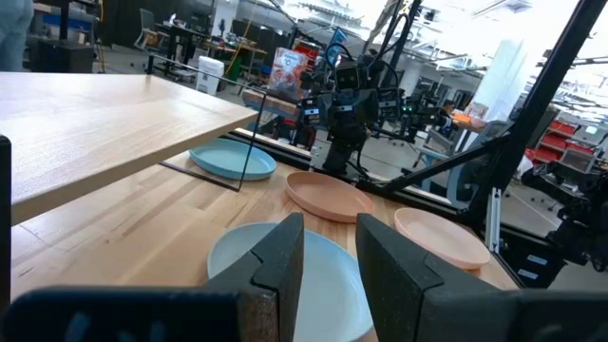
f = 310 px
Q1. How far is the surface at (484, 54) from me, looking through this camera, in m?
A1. Around 4.090 m

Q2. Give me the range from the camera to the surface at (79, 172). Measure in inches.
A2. Around 6.9 in

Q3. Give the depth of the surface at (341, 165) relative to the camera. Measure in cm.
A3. Around 75.2 cm

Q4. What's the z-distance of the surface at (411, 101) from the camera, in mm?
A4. Around 2071 mm

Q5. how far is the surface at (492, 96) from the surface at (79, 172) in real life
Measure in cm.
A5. Around 428.5 cm

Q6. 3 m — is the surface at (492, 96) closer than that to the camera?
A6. No

